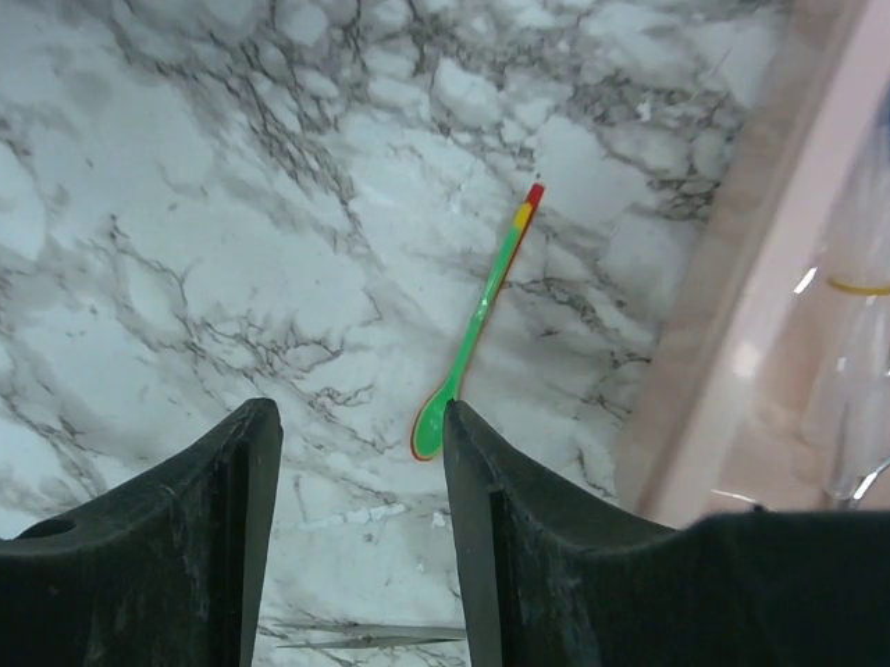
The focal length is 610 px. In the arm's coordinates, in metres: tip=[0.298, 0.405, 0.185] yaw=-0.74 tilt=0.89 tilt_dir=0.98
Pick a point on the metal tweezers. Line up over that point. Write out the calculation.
Metal tweezers: at (362, 635)
Spot straight below the gripper: (430, 373)
Error right in the image ≈ -0.039 m
Error up in the image ≈ -0.141 m
Image right, in the arm's axes = (cos(yaw), sin(yaw)) = (cos(-0.74), sin(-0.74)) = (0.738, -0.674)
Image up, in the arm's axes = (-sin(yaw), cos(yaw)) = (0.674, 0.738)
Move = error right × image right + error up × image up = -0.039 × (0.738, -0.674) + (-0.141) × (0.674, 0.738) = (-0.124, -0.078) m
New position = tip + move = (0.298, 0.405) + (-0.124, -0.078) = (0.174, 0.327) m
Distance to move = √((-0.124)² + (-0.078)²) = 0.146 m
Lined up before moving (within 0.02 m)? 0.146 ≥ 0.02, so no
